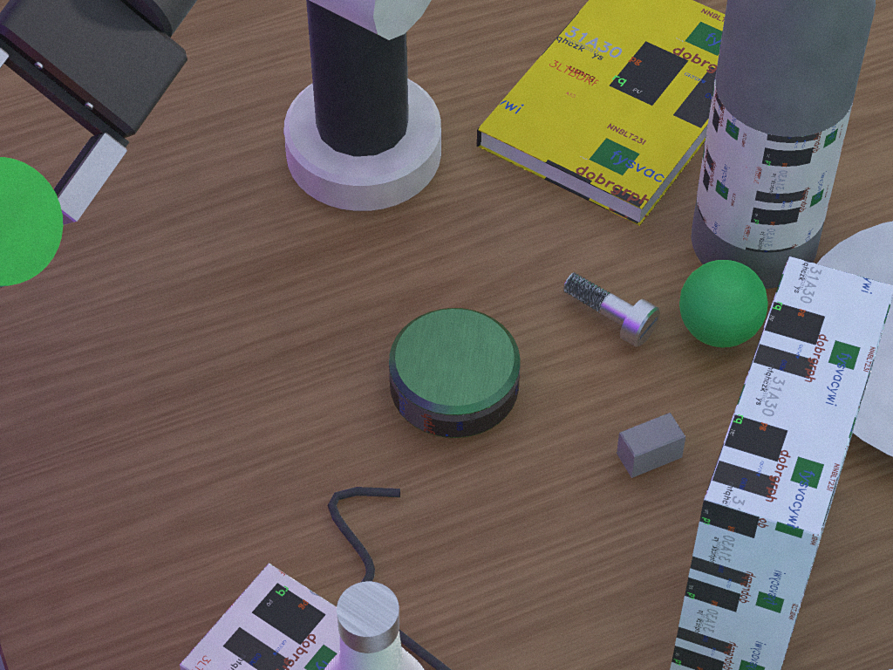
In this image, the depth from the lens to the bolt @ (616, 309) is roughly 1.33 m.
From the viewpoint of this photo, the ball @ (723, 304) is 1.29 m away.
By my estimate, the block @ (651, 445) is 1.26 m from the camera.
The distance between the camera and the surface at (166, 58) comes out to 1.09 m.
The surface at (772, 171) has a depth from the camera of 1.27 m.
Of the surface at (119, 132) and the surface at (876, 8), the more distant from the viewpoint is the surface at (876, 8).
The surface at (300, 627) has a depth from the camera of 1.18 m.
